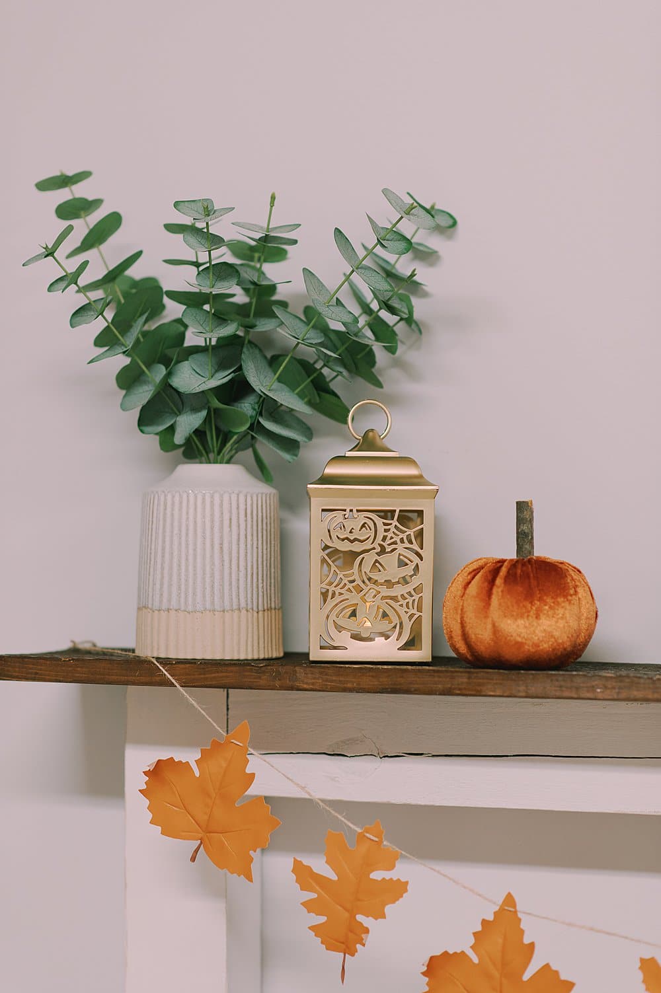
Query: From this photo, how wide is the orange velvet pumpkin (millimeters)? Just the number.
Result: 119
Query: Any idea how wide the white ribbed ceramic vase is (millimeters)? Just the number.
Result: 118
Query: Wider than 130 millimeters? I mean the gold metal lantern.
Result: No
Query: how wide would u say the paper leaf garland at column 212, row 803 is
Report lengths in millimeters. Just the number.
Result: 116
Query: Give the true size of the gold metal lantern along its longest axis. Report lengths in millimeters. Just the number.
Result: 214
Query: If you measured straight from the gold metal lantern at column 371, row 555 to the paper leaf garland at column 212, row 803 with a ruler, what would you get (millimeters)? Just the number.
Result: 238
